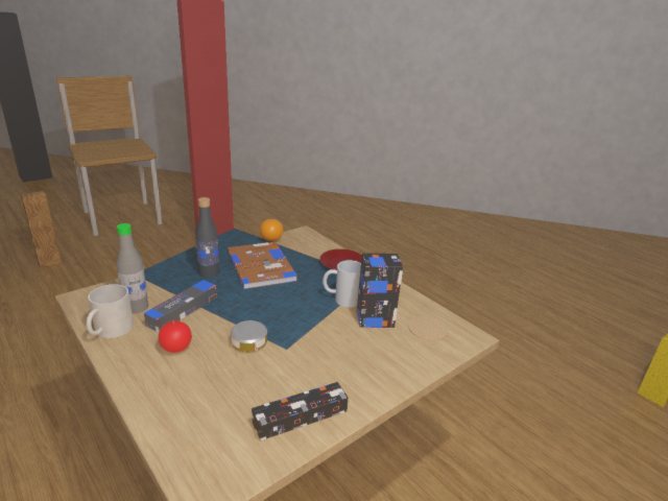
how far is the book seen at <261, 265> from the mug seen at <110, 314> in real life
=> roughly 1.5 feet
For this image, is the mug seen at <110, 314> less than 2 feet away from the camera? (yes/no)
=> no
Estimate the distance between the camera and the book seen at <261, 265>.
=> roughly 4.8 feet
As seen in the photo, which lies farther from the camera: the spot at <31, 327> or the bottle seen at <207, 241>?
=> the spot at <31, 327>
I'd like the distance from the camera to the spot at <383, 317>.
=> roughly 4.0 feet
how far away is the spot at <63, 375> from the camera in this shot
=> roughly 6.2 feet
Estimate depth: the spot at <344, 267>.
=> roughly 4.4 feet
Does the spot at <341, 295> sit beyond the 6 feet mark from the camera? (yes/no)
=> no
